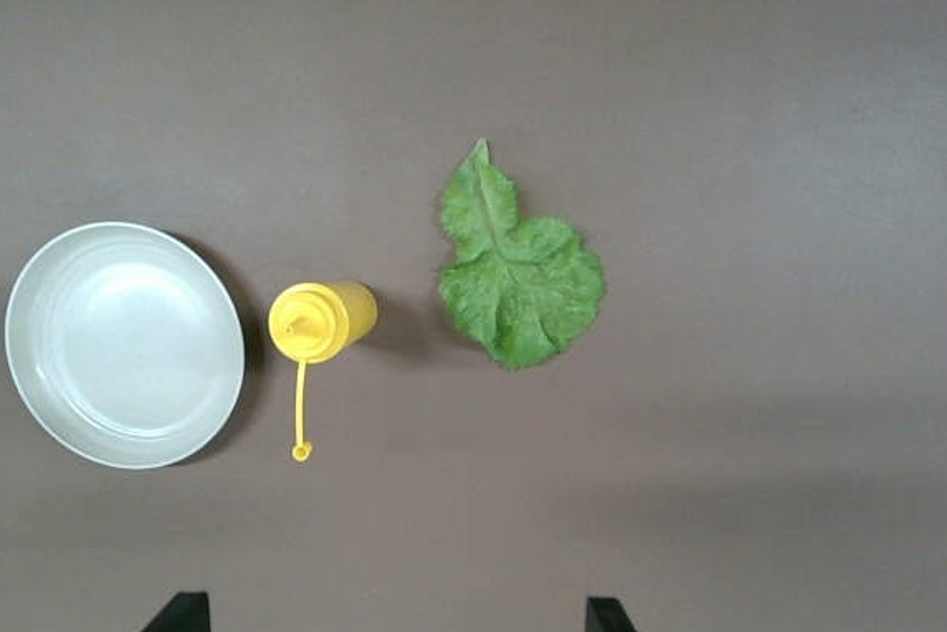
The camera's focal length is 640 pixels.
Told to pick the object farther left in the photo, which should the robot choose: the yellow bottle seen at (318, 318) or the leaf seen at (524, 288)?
The yellow bottle.
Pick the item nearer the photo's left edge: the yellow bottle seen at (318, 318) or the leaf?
The yellow bottle.
